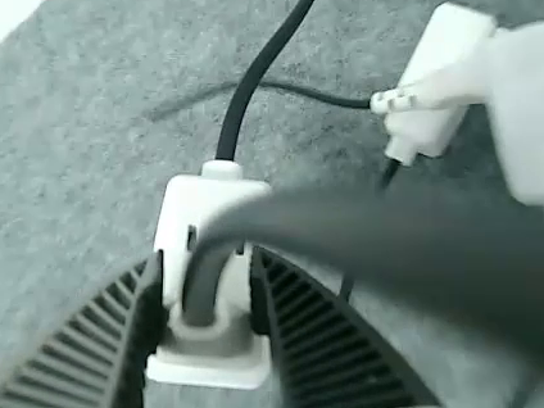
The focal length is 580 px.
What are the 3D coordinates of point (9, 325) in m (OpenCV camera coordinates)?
(-0.131, 0.061, 0.287)

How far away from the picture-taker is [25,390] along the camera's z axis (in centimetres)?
8.4

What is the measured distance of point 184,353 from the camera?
0.374ft

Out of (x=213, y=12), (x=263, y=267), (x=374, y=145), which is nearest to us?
(x=263, y=267)

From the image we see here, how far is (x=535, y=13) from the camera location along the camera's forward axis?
0.214 metres

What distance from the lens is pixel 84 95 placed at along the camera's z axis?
30.7cm

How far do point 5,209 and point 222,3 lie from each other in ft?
0.532

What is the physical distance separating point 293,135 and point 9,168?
174 millimetres

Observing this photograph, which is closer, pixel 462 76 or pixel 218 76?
pixel 462 76

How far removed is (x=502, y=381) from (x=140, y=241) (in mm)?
156

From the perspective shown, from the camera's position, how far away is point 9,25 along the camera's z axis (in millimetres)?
386

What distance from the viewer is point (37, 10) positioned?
1.137 ft

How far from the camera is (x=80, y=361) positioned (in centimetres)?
9.0

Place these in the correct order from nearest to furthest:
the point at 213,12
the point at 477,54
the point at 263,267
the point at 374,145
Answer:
the point at 263,267 < the point at 477,54 < the point at 374,145 < the point at 213,12

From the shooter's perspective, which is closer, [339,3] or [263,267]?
[263,267]

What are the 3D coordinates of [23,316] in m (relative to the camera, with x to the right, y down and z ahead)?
(-0.123, 0.056, 0.284)

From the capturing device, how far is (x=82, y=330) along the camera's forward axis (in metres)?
0.096

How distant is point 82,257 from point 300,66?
137mm

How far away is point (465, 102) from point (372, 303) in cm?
7.7

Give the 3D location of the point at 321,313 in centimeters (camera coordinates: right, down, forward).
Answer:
(0.9, 1.9, 10.4)

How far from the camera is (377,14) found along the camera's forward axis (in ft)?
0.792

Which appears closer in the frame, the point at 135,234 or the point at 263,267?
the point at 263,267

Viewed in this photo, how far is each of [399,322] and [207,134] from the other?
118mm
